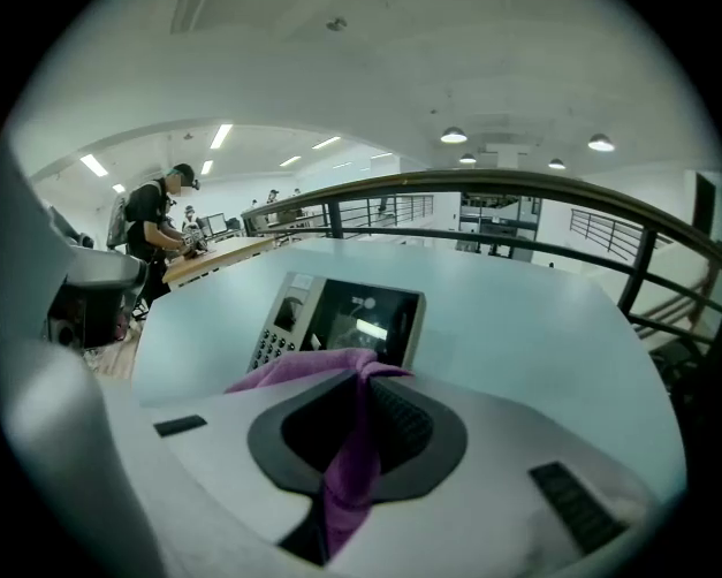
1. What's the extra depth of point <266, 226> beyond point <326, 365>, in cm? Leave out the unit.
163.4
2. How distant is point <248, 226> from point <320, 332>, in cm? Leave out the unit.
200.2
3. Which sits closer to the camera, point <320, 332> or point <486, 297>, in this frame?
point <320, 332>
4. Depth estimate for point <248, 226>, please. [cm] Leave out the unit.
160.4
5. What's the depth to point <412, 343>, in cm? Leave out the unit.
12.0
